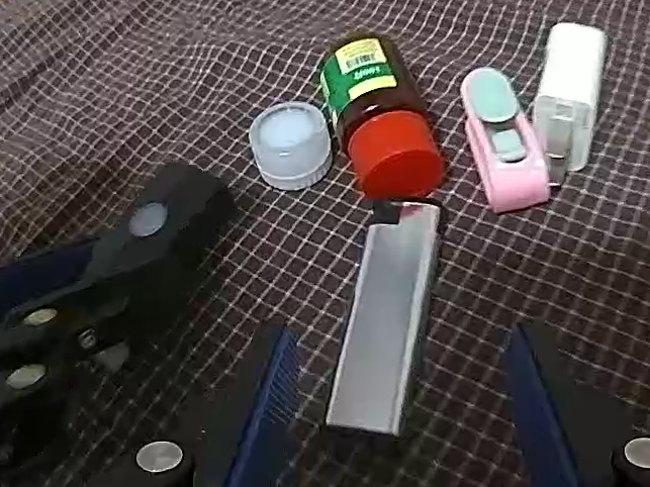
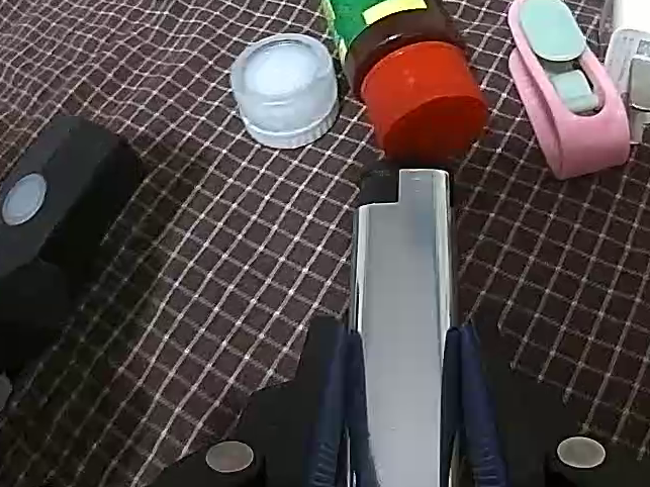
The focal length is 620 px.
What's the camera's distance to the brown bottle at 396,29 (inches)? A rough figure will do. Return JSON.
{"result_in": 6}

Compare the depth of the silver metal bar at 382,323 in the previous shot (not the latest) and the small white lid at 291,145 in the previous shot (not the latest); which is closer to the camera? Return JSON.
{"result": "silver metal bar"}

